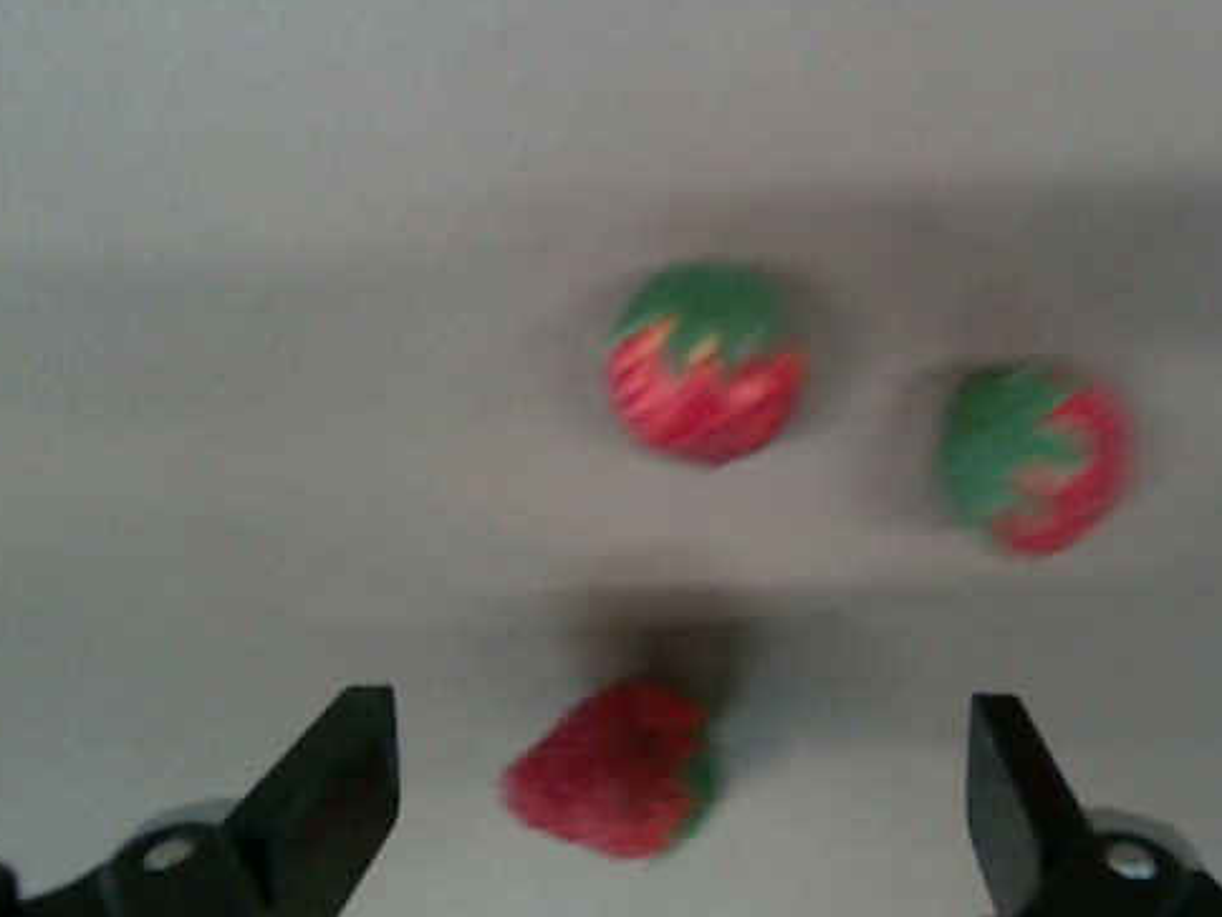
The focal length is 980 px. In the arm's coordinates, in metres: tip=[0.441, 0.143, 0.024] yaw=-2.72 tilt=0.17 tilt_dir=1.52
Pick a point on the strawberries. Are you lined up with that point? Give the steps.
Strawberries: pixel (705, 362)
Going straight down, the gripper lands at: (710, 626)
Offset right in the image ≈ 0.004 m
Offset up in the image ≈ 0.061 m
Image right, in the arm's axes = (cos(yaw), sin(yaw)) = (cos(-2.72), sin(-2.72)) = (-0.912, -0.409)
Image up, in the arm's axes = (-sin(yaw), cos(yaw)) = (0.409, -0.912)
Move = offset right * image right + offset up * image up = 0.004 * (-0.912, -0.409) + 0.061 * (0.409, -0.912) = (0.021, -0.057) m
New position = tip + move = (0.441, 0.143) + (0.021, -0.057) = (0.462, 0.086) m
Length of the move = sqrt(0.021^2 + (-0.057)^2) = 0.061 m
Lined up (within 0.02 m)? 0.061 >= 0.02, so no
